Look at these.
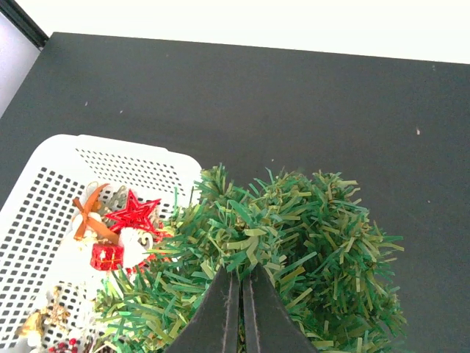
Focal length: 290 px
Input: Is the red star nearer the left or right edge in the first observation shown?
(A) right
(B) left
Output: B
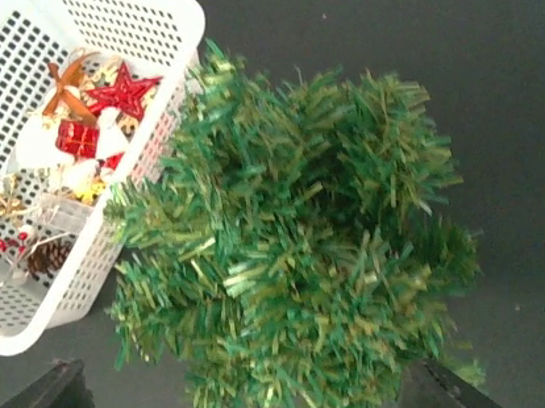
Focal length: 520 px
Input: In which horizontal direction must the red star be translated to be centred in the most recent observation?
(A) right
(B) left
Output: A
